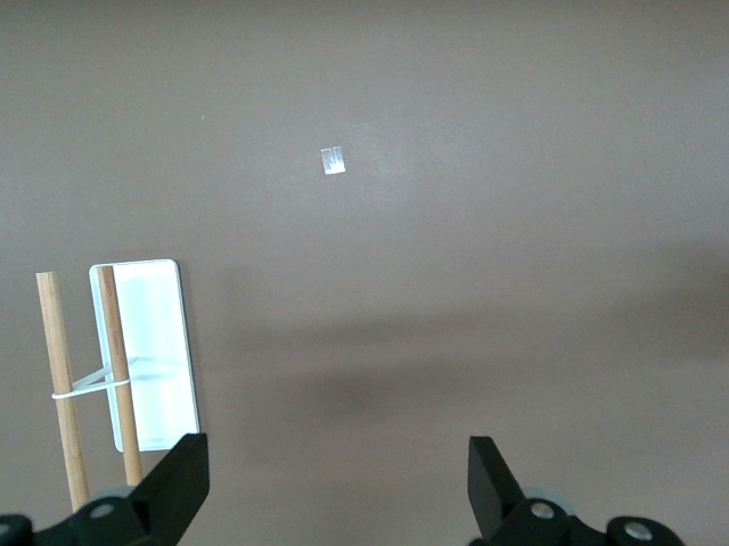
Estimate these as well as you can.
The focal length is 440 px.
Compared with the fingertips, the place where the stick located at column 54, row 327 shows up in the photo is higher.
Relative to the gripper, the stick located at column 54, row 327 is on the left.
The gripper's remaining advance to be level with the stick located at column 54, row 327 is 0.242 metres.
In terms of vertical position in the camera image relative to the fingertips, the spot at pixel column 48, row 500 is further down.
